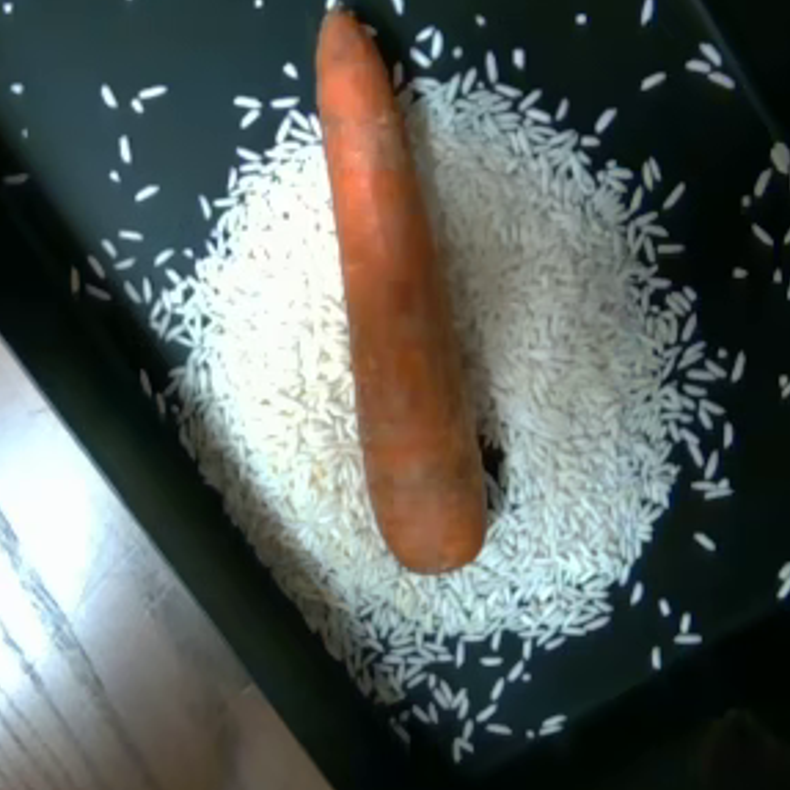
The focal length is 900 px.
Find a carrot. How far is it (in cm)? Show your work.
Position in the image: (417, 430)
Edges: (354, 17), (440, 572)
Span in the image = sqrt((440 - 354)^2 + (572 - 17)^2) = 562 px
Actual span: about 13.1 cm
Depth = focal length * actual span / span in the image = 900 * 13.1 / 562 = 21.0 cm
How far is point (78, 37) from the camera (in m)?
0.224
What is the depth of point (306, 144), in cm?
22.3
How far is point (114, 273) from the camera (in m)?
0.234
